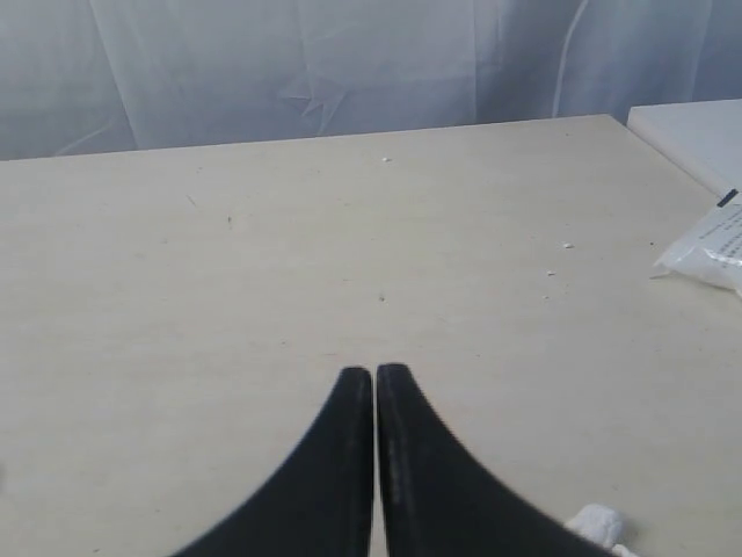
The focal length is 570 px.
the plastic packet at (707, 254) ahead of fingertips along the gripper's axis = 27.3 centimetres
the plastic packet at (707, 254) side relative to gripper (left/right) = Right
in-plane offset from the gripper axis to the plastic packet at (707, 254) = Right 23.8 centimetres, down 6.7 centimetres
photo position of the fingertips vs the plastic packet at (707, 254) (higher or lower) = Lower
